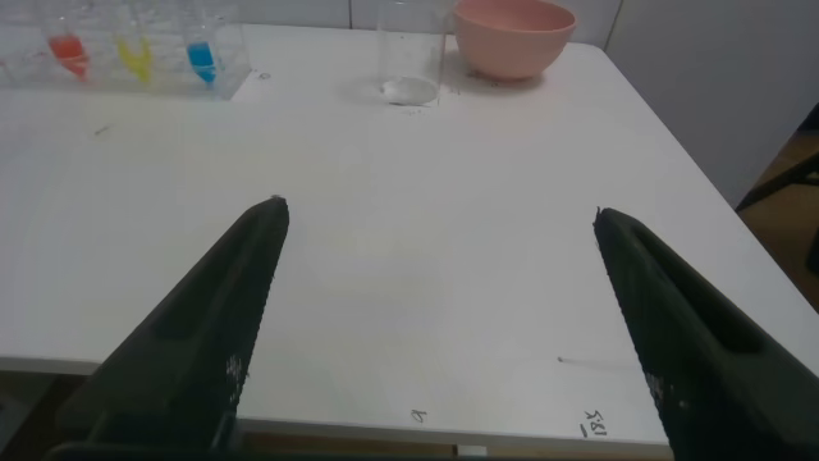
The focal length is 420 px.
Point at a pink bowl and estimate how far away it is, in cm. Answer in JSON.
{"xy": [513, 32], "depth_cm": 44.3}
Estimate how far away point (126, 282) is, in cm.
26.9
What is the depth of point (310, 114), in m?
0.441
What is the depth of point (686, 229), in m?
0.332
